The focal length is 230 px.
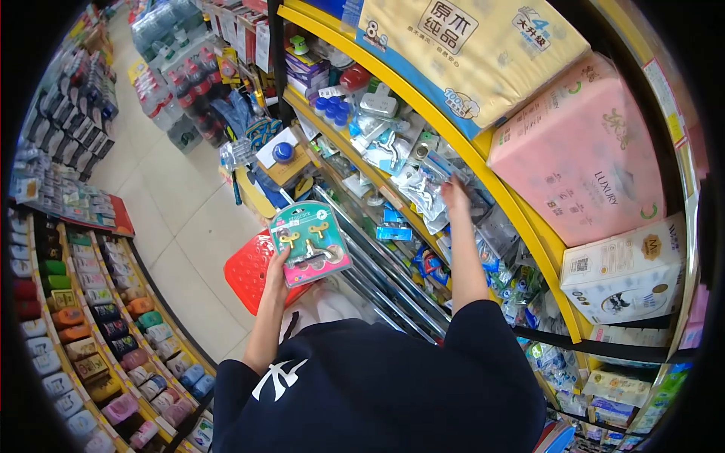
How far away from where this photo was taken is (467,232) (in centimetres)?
44.5

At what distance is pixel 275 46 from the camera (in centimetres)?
45.3

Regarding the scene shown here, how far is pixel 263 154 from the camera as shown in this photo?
83.3 centimetres

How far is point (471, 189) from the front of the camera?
23.93 inches

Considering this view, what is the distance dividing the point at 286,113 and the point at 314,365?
2.994ft

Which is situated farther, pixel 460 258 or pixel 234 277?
pixel 234 277

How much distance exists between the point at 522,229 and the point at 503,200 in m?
0.07

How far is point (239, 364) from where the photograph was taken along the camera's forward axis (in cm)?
29.4

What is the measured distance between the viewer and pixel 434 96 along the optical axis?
313mm

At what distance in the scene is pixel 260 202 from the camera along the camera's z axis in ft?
3.25

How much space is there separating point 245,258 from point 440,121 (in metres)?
0.82

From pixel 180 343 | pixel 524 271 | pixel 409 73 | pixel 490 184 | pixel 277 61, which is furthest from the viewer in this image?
pixel 180 343

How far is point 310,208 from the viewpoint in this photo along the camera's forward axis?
50.1cm

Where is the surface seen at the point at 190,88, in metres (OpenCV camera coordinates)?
(-0.862, -0.729, 0.765)

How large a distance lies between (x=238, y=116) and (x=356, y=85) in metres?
0.71

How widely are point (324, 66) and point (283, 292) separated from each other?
0.63m

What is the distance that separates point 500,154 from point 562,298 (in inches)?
14.43

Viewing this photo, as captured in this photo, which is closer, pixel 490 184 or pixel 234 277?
pixel 490 184

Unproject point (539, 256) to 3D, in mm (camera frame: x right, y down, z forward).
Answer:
(358, 48, 355)

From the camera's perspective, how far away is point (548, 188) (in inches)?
10.69

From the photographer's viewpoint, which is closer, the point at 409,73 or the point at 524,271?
the point at 409,73

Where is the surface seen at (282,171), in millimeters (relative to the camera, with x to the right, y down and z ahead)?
(-306, -239, 855)

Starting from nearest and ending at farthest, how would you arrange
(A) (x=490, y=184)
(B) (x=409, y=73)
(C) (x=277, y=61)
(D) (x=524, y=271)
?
(B) (x=409, y=73) → (A) (x=490, y=184) → (C) (x=277, y=61) → (D) (x=524, y=271)
